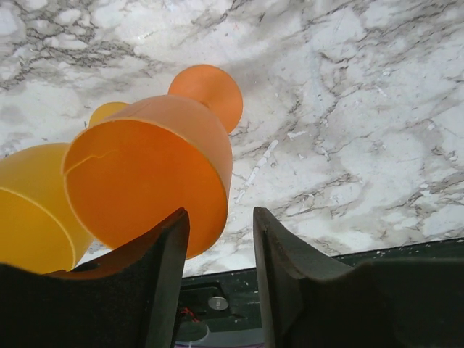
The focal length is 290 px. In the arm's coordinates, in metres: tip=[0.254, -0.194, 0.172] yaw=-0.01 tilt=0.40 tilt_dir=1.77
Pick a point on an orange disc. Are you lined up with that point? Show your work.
Orange disc: pixel (204, 83)
Spot straight below the gripper: (220, 213)
Error right in the picture ≈ -0.033 m
Error up in the picture ≈ 0.040 m
Picture right, in the arm's axes = (cos(yaw), sin(yaw)) = (cos(-0.01), sin(-0.01)) = (1.000, -0.010)
Picture up, in the arm's axes = (-sin(yaw), cos(yaw)) = (0.010, 1.000)
Move = error right × picture right + error up × picture up = -0.033 × (1.000, -0.010) + 0.040 × (0.010, 1.000) = (-0.033, 0.040) m
New position = tip + move = (0.254, -0.194) + (-0.033, 0.040) = (0.221, -0.154) m
Distance to move = √((-0.033)² + 0.040²) = 0.052 m
Lined up (within 0.02 m)? 0.052 ≥ 0.02, so no
